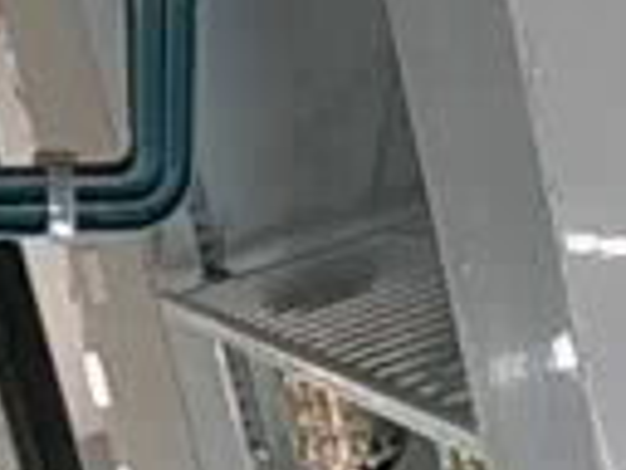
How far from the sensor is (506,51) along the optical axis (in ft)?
0.65

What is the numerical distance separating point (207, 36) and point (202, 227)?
128 mm

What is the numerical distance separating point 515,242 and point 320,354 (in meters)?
0.27

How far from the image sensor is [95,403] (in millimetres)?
715

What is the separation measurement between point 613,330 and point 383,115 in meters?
0.57

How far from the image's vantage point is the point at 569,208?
8.04 inches

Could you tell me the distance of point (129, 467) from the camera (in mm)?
714

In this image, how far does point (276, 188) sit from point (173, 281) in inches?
3.80

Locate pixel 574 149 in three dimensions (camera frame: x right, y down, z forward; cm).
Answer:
(4.9, -1.6, 20.4)

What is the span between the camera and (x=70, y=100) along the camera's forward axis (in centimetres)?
70.7

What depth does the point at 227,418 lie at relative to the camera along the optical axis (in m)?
0.73

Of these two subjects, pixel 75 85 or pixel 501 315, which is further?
pixel 75 85

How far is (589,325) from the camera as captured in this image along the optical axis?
20.9 centimetres

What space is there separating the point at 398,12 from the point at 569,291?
0.07 meters

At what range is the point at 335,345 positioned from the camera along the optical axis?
19.34 inches

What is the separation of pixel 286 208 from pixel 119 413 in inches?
7.09

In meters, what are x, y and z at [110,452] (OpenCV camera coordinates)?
(-0.141, 0.150, 0.725)

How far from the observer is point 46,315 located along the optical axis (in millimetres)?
706

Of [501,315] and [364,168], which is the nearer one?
[501,315]

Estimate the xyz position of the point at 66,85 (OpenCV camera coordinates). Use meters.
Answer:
(-0.168, -0.101, 0.705)
